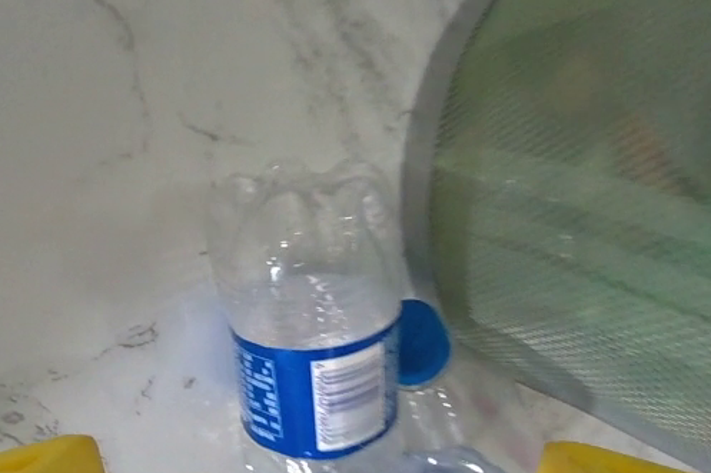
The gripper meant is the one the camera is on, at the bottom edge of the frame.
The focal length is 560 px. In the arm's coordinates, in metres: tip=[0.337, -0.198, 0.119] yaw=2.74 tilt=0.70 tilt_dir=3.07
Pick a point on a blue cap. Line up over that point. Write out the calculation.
Blue cap: pixel (424, 337)
Spot straight below the gripper: (107, 304)
Offset right in the image ~ 0.105 m
Offset up in the image ~ -0.025 m
Image right, in the arm's axes = (cos(yaw), sin(yaw)) = (cos(2.74), sin(2.74)) = (-0.920, 0.391)
Image up, in the arm's axes = (-sin(yaw), cos(yaw)) = (-0.391, -0.920)
Move = offset right * image right + offset up * image up = 0.105 * (-0.920, 0.391) + (-0.025) * (-0.391, -0.920) = (-0.087, 0.064) m
Target = tip + move = (0.337, -0.198) + (-0.087, 0.064) = (0.250, -0.134) m
Length of the move = sqrt((-0.087)**2 + 0.064**2) = 0.108 m
Lined up already (within 0.02 m)? 0.108 >= 0.02, so no
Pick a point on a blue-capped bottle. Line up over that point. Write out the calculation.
Blue-capped bottle: pixel (306, 262)
Spot straight below the gripper: (107, 304)
Offset right in the image ~ 0.045 m
Offset up in the image ~ 0.016 m
Image right, in the arm's axes = (cos(yaw), sin(yaw)) = (cos(2.74), sin(2.74)) = (-0.920, 0.391)
Image up, in the arm's axes = (-sin(yaw), cos(yaw)) = (-0.391, -0.920)
Move = offset right * image right + offset up * image up = 0.045 * (-0.920, 0.391) + 0.016 * (-0.391, -0.920) = (-0.048, 0.003) m
Target = tip + move = (0.337, -0.198) + (-0.048, 0.003) = (0.289, -0.195) m
Length of the move = sqrt((-0.048)**2 + 0.003**2) = 0.048 m
Lined up already (within 0.02 m)? 0.048 >= 0.02, so no
